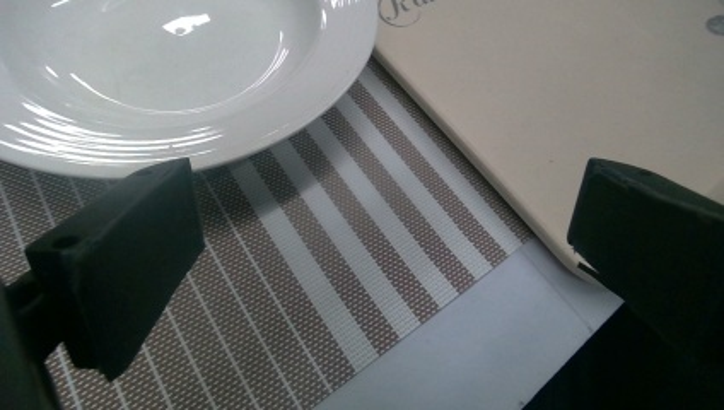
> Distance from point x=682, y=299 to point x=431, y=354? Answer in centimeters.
Roughly 10.4 centimeters.
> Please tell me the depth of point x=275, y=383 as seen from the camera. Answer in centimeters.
It's about 14.2 centimeters away.
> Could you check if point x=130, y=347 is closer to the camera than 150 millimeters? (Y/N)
Y
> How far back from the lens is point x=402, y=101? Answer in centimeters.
Around 21.4 centimeters.
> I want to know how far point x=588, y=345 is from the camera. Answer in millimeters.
Around 165 millimeters.
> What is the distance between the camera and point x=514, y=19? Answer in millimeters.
It's roughly 253 millimeters from the lens.
